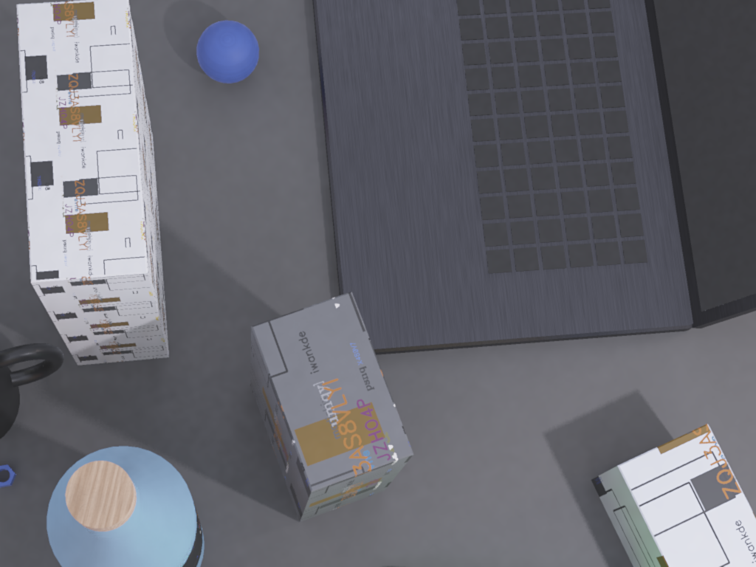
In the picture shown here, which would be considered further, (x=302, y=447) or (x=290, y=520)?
(x=290, y=520)

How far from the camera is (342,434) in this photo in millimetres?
792

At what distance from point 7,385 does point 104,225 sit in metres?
0.189

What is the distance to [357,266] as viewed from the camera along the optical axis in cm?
98.8

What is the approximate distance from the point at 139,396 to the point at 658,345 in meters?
0.353

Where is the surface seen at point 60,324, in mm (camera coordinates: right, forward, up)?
(-185, 851, -24)

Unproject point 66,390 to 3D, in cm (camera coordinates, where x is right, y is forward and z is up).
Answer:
(-20.4, 96.2, -7.0)

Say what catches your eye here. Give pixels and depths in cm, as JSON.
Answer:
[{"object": "ball", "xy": [227, 52], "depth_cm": 98.7}, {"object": "bottle", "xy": [124, 513], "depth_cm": 65.0}]

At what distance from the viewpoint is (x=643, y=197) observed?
3.341 feet

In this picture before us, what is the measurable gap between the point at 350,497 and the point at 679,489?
20.4cm

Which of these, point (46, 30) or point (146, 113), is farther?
point (146, 113)

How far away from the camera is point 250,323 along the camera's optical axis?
3.228 ft

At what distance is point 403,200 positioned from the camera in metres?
1.002

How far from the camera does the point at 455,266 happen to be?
994 millimetres

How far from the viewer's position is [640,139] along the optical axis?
102.9 centimetres

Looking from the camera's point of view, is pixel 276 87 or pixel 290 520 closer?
pixel 290 520

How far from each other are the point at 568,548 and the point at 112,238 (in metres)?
0.386

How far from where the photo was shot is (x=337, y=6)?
1.034 meters
